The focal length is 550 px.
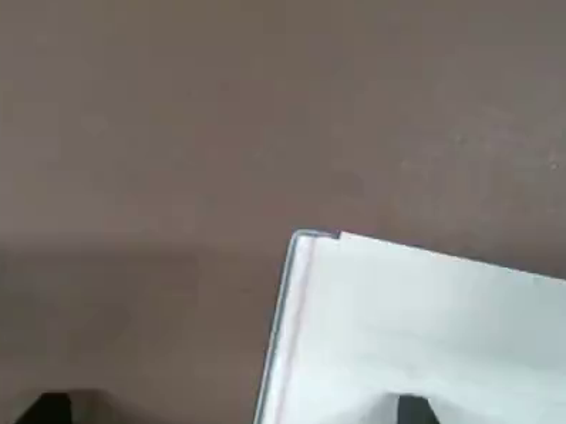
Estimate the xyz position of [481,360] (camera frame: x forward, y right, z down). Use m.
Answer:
(0.141, 0.051, 0.038)

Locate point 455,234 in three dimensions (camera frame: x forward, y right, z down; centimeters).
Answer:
(15.1, 4.7, 0.6)

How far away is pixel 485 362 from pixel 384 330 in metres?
0.027

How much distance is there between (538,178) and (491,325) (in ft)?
0.139

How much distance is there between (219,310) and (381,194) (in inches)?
2.13

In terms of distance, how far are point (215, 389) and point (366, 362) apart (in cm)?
4.1

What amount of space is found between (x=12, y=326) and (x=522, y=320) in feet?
0.446

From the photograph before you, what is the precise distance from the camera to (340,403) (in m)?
0.143

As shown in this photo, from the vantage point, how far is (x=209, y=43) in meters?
0.152

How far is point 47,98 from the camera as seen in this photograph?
0.151 metres

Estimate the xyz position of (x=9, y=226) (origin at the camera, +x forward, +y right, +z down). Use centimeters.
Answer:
(15.0, -7.6, 0.4)

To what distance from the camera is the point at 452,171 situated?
151mm

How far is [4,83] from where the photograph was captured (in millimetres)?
151

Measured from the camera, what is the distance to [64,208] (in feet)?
0.492

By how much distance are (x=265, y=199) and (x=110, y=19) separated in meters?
0.066

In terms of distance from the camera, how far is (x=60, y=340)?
0.488 feet

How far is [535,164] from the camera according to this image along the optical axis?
152mm

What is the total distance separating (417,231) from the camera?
15.1 cm
